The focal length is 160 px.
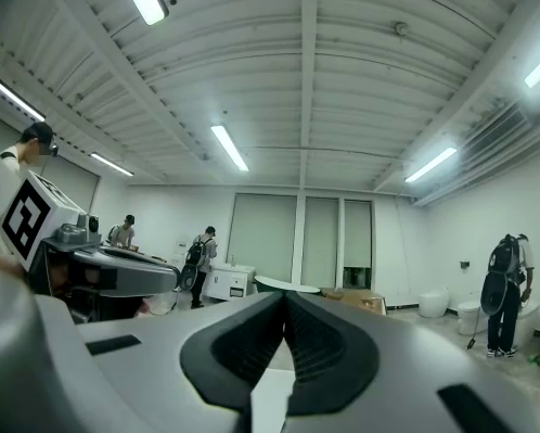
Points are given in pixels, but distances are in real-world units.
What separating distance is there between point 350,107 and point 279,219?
9.026ft

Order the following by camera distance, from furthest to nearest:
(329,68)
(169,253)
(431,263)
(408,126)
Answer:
(169,253)
(431,263)
(408,126)
(329,68)

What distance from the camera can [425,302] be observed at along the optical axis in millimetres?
2155

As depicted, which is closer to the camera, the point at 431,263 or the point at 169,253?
the point at 431,263

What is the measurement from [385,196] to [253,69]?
3856 millimetres

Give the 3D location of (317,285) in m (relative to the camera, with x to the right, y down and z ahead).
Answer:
(1.033, 1.575, 3.422)

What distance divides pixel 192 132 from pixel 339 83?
2.299 metres

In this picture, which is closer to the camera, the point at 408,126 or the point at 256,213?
the point at 408,126

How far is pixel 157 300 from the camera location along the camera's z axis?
2.718 metres

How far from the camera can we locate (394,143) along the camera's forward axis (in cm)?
196.5

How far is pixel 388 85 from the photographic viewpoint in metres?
1.134

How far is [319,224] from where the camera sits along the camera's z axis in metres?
3.705

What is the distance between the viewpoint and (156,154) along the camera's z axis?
3137 millimetres

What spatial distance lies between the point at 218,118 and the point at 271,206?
2.316 meters

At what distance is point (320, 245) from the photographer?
3.599 meters

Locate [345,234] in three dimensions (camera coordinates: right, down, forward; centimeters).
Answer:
(176.1, 44.7, 357.1)

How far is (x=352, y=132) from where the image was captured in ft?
6.513

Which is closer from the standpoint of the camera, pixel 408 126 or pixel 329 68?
pixel 329 68

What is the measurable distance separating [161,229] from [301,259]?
3817mm

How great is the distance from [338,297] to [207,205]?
11.830 feet

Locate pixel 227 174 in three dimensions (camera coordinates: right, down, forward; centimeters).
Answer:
(-105.9, -102.6, 390.2)

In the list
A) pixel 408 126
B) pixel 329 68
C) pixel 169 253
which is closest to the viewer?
pixel 329 68

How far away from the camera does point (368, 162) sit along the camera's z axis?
2.599m
